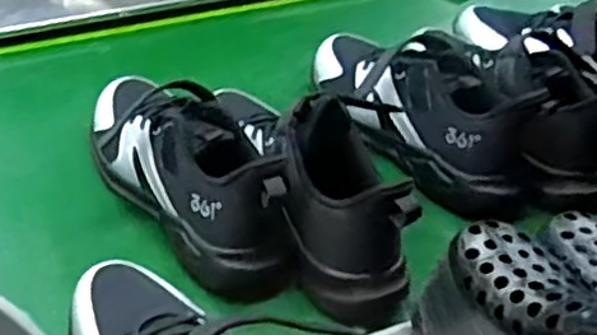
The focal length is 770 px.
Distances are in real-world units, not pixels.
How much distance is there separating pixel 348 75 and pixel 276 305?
0.990ft

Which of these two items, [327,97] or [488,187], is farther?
[488,187]

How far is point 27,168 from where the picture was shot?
2.481ft

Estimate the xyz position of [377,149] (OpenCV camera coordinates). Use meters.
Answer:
(0.078, -0.019, 0.838)

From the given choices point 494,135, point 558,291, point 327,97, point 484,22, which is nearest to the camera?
point 558,291

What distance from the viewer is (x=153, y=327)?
1.569 feet

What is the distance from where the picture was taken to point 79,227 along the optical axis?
704 millimetres

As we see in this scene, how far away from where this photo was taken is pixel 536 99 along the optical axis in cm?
72.7

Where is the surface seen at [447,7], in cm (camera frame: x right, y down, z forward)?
(20.0, -22.4, 112.8)

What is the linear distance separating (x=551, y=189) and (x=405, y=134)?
139 millimetres

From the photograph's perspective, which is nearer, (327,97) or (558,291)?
(558,291)

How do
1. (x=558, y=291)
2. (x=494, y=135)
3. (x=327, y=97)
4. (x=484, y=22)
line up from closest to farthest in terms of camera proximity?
(x=558, y=291), (x=327, y=97), (x=494, y=135), (x=484, y=22)

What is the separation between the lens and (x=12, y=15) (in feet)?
3.181

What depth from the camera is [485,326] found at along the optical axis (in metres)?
0.502

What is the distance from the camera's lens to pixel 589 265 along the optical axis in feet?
1.859

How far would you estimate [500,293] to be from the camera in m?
0.487

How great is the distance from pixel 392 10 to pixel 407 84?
0.326m

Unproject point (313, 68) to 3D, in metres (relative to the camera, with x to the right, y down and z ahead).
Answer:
(0.015, -0.115, 0.908)

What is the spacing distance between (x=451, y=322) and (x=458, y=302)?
0.020 meters

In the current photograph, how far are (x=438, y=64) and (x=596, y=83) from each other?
0.681ft

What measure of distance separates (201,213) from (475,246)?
0.220m

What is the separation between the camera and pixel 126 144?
2.330 ft
